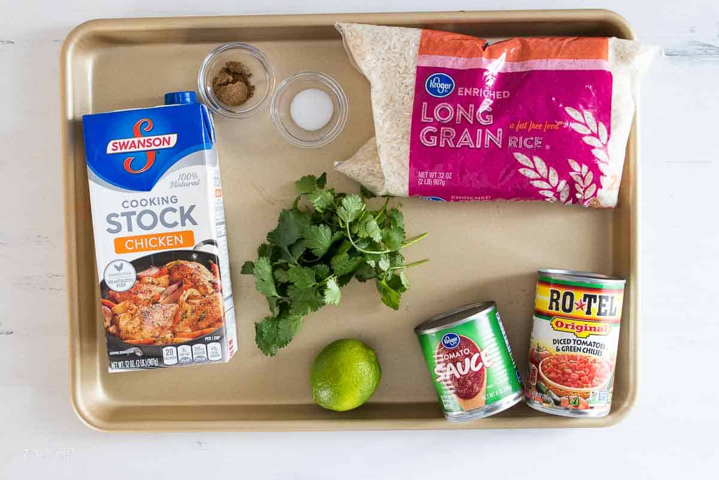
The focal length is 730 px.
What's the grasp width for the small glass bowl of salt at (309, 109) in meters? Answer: 0.060 meters
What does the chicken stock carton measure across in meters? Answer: 0.097 meters
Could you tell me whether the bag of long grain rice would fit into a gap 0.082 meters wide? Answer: no
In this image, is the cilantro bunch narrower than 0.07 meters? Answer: no
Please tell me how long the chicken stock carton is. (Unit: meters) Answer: 0.192 meters
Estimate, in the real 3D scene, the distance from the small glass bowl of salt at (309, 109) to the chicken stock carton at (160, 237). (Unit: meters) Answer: 0.151 meters
